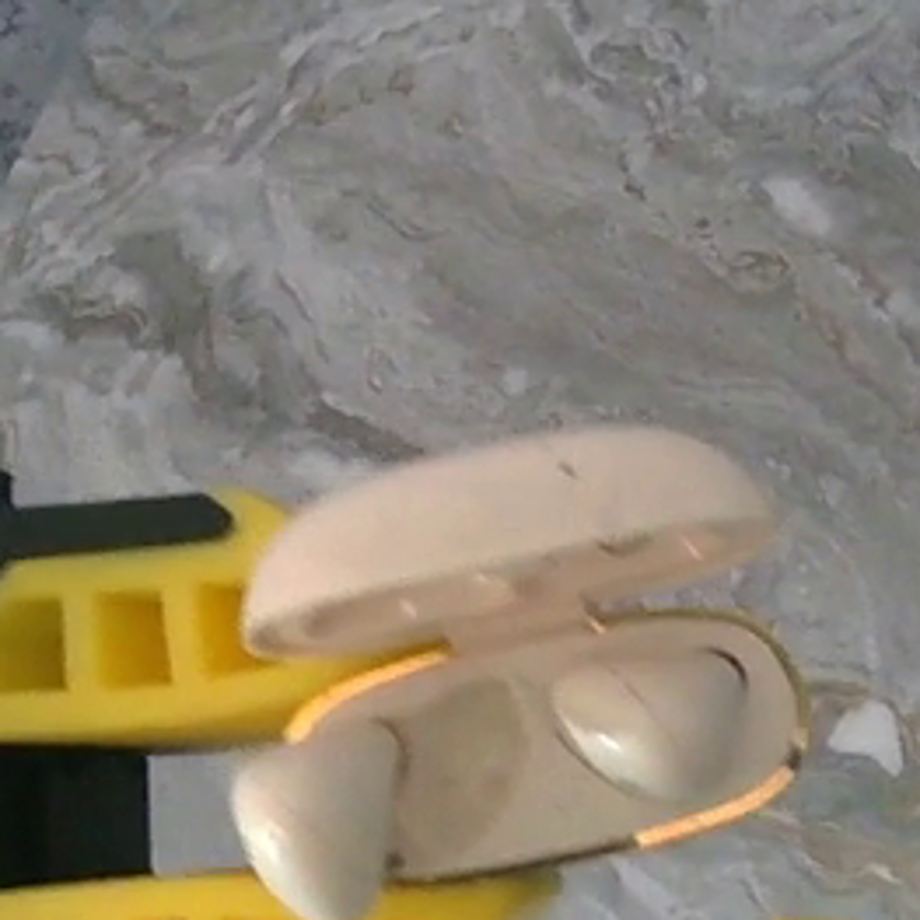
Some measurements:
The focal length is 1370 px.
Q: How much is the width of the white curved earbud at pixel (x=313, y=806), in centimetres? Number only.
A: 1.5
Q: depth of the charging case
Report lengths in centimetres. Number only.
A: 12.6
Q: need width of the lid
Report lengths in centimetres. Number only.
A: 1.6
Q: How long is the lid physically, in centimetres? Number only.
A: 4.9
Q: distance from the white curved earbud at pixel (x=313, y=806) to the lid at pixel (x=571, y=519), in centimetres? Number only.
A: 3.6
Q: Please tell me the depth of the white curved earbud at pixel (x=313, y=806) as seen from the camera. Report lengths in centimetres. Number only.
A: 12.6
